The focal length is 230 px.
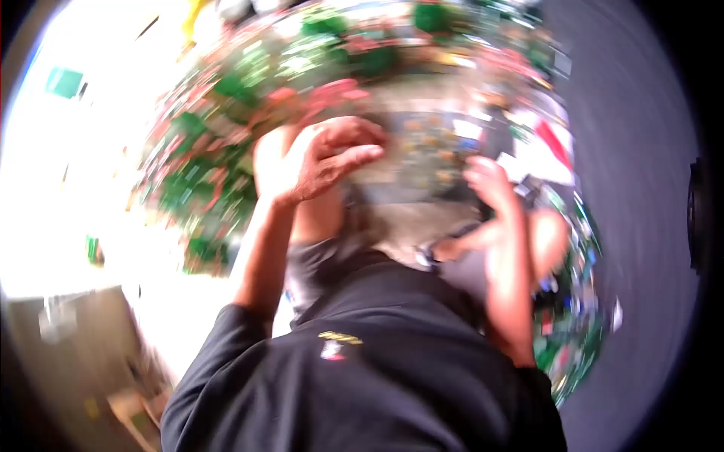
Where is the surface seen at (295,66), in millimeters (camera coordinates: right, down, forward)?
(-204, -537, 684)

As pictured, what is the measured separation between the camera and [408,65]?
88.7 cm

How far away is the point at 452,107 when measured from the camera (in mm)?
824

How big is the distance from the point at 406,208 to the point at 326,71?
0.595 metres

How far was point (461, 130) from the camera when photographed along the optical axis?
0.810 m

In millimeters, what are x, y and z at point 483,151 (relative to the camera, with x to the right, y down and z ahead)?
(519, -259, 790)

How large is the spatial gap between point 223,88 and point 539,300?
1488 mm

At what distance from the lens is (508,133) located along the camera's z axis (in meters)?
0.761

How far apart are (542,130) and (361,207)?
883 millimetres

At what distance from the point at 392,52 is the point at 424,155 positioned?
23.26 inches

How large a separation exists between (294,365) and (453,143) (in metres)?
0.721

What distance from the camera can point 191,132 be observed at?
0.540 m

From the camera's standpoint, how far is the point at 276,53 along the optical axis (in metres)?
0.752

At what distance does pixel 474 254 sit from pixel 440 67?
886 mm

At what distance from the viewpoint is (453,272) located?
1.557 feet

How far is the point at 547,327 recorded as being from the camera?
23.80 inches

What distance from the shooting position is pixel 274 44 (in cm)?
77.0

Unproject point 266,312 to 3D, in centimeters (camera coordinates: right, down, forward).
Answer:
(-13.8, 15.4, 33.2)
